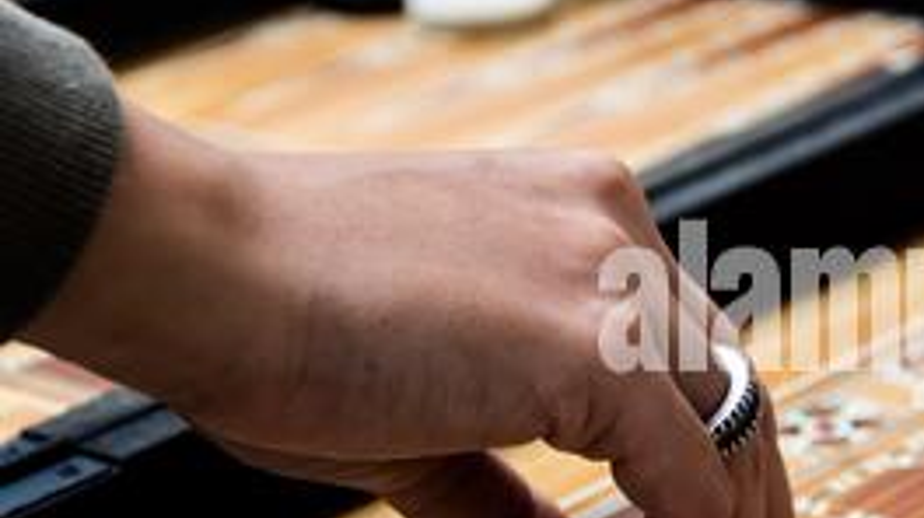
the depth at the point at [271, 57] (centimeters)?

127.8 centimetres

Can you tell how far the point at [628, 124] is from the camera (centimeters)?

120.0 centimetres

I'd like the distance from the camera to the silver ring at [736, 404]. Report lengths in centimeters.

83.9 centimetres

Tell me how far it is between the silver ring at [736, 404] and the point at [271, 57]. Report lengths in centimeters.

46.3 centimetres

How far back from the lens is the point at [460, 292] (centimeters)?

79.6 centimetres

